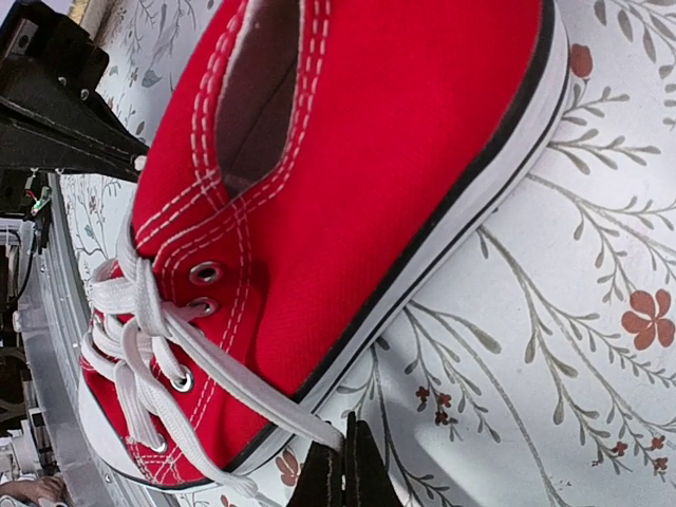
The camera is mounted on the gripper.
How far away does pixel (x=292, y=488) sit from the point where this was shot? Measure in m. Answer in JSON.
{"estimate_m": 0.115}
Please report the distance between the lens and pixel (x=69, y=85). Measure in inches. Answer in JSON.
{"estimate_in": 5.0}
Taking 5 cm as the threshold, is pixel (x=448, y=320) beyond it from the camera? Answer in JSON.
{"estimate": true}
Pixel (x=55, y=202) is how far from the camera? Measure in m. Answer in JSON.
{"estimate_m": 0.335}
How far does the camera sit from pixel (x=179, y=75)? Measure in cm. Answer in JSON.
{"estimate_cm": 16.2}
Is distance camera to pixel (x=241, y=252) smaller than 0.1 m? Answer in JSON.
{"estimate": true}
